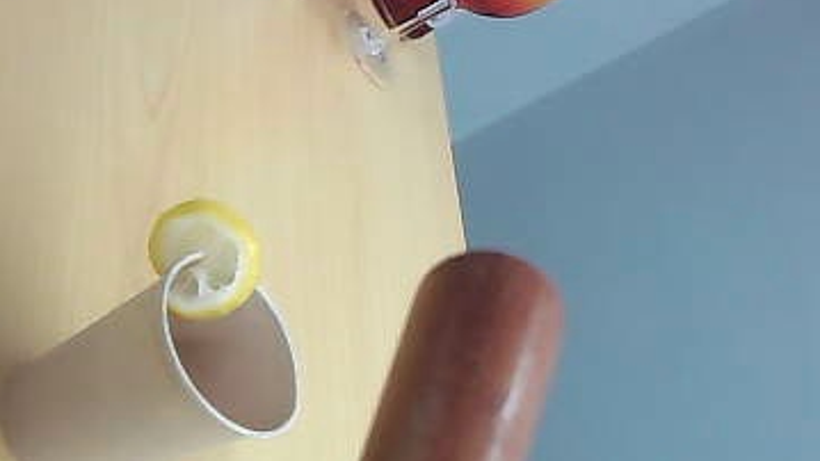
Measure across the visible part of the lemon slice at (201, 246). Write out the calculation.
Actual size ≈ 4.3 cm
Endpoints: (185, 204), (228, 312)
Size in pixels = √((228 − 185)² + (312 − 204)²) = 116 px
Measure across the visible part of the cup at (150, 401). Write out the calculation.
Actual size ≈ 5.9 cm
Endpoints: (125, 303), (165, 460)
Size in pixels = √((165 − 125)² + (460 − 303)²) = 162 px
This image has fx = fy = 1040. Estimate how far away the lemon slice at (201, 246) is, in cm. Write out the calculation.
Distance = focal length × actual size / size in pixels = 1040 × 4.3 / 116 = 38.6 cm
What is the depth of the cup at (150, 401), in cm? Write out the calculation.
Distance = focal length × actual size / size in pixels = 1040 × 5.9 / 162 = 37.9 cm
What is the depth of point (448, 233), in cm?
90.7
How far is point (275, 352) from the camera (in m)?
0.413
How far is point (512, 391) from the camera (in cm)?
10.9
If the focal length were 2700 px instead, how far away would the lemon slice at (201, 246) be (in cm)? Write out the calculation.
Distance = focal length × actual size / size in pixels = 2700 × 4.3 / 116 = 100.1 cm
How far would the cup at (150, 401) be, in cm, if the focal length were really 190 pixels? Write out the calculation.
Distance = focal length × actual size / size in pixels = 190 × 5.9 / 162 = 6.9 cm
